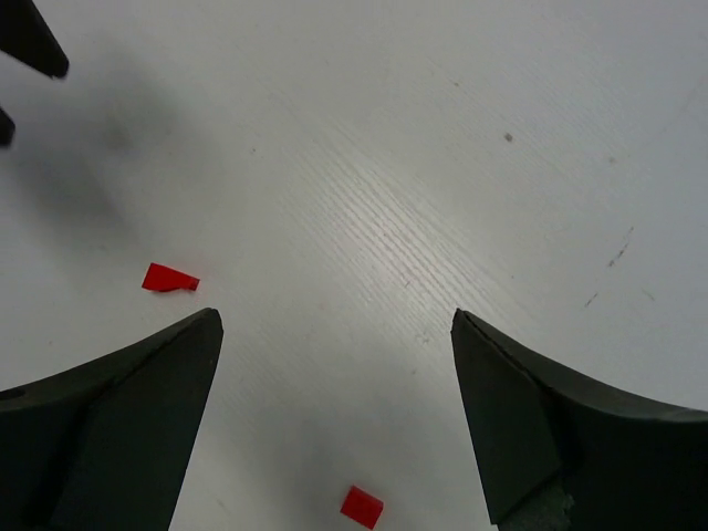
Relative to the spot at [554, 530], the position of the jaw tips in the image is higher.
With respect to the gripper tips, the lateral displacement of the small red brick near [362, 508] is 1.2 cm right.
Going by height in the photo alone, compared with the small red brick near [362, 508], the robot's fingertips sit higher.
